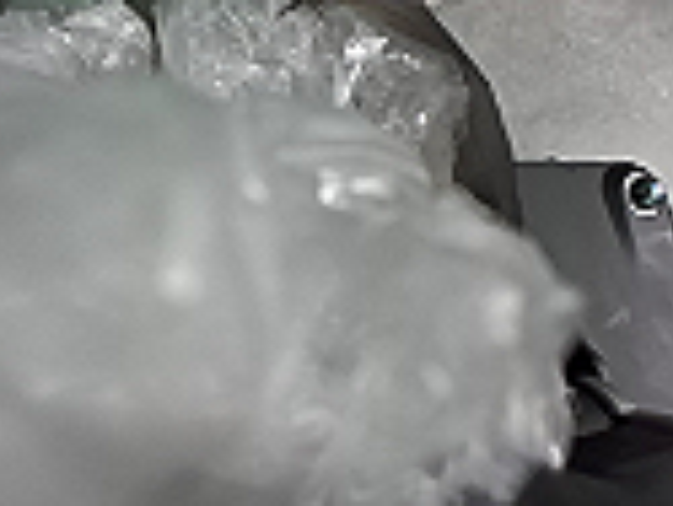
**Question:** Is the point at (x=551, y=67) farther from the camera than the point at (x=605, y=255)?
(A) Yes
(B) No
**Answer:** (A) Yes

**Question:** Is the point at (x=670, y=384) farther from the camera than the point at (x=664, y=153)?
(A) No
(B) Yes
**Answer:** (A) No

**Question:** Say whether the point at (x=627, y=110) is located less than 1.8 m from the camera that shot this.
(A) Yes
(B) No
**Answer:** (A) Yes

**Question:** The point at (x=557, y=148): more than 1.8 m from the lens or not?
(A) No
(B) Yes
**Answer:** (A) No

